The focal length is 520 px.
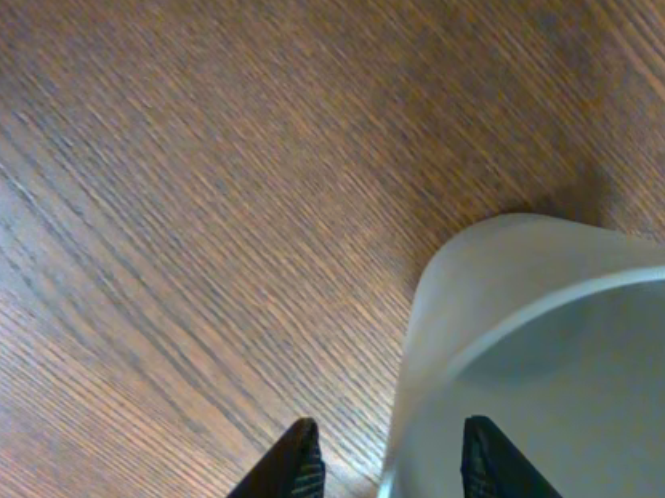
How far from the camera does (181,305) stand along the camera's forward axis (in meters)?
0.16

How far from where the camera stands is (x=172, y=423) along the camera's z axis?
0.17m

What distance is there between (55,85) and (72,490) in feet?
0.43

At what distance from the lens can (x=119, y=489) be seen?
0.597 feet

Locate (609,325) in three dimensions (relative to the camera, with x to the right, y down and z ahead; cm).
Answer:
(7.1, 2.0, 12.5)

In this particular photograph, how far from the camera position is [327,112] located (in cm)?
14.5

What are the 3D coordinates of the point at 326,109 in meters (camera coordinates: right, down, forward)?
(-0.001, -0.038, 0.145)

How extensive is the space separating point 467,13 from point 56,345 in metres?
0.15

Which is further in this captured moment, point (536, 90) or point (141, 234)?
point (141, 234)

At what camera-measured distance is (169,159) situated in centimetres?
15.3

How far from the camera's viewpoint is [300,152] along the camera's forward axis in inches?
5.83

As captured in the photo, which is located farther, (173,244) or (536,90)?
(173,244)

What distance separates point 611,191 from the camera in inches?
5.57

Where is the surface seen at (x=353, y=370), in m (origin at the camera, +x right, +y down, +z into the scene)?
(0.007, 0.038, 0.163)

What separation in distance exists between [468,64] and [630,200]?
2.41 inches

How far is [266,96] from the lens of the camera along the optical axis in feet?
0.48

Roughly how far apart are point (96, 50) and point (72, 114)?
0.061 feet

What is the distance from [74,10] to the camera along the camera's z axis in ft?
0.48

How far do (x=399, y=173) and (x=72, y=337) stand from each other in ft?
0.37

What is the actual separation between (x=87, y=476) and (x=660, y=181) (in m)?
0.20

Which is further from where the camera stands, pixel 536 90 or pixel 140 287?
pixel 140 287
